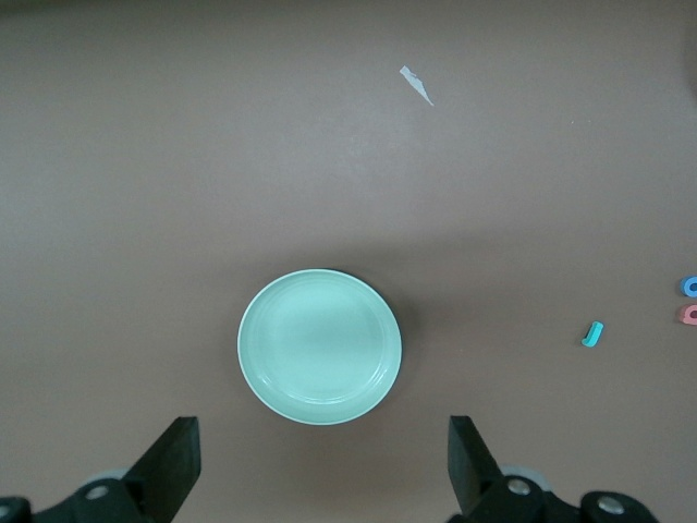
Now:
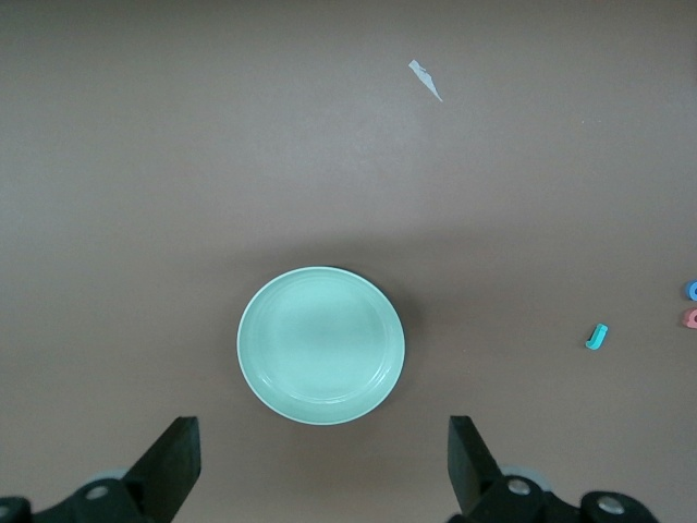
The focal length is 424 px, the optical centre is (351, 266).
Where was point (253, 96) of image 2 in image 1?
[249, 105]
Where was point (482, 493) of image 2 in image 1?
on the gripper
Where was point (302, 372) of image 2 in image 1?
[301, 373]
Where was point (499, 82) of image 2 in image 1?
[488, 85]
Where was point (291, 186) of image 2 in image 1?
[287, 192]
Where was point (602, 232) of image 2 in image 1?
[595, 231]
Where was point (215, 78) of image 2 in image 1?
[212, 89]
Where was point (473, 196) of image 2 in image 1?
[466, 198]
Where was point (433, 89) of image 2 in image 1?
[424, 94]
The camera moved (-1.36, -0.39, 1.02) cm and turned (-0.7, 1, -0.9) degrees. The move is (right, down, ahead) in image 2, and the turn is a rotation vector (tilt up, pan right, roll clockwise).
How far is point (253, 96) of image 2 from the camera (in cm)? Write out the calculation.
Same point in image 1: (249, 105)
Lens distortion: small
Without the rotation = (249, 105) rotated by (0.7, -1, 0.9) degrees = (243, 97)
Shift in x = 243 - 253 = -10 px
Pixels from centre = 243 - 351 = -108 px
Depth = (focal length * move right - pixels from centre * move ahead) / shift = (424 * (-1.36) - (-108) * 1.02) / (-10) = (-576.64 - (-110.16)) / (-10) = -466.48 / (-10) = 46.6 cm
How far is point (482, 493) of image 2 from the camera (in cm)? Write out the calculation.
Same point in image 1: it moves with the camera, so can't triangulate
Depth ≈ 11.2 cm
